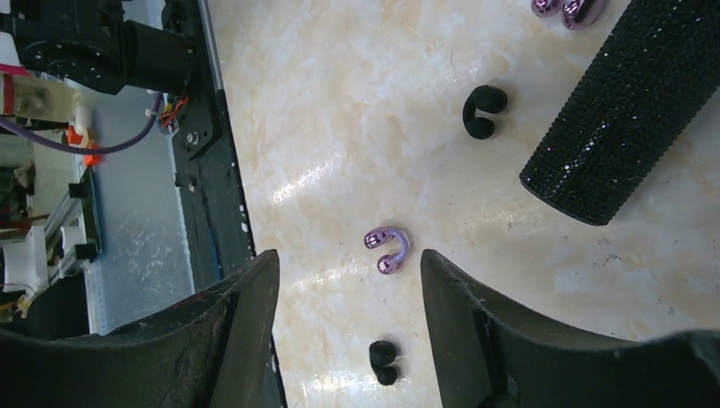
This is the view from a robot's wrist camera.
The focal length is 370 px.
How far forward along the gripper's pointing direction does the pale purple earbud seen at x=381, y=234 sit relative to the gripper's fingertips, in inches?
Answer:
2.1 inches.
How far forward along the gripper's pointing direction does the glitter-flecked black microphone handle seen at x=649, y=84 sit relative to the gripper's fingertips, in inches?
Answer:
1.2 inches.
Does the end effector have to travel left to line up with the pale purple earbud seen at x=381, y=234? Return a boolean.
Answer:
False
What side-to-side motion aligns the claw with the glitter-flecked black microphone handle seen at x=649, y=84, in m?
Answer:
0.102 meters to the right.
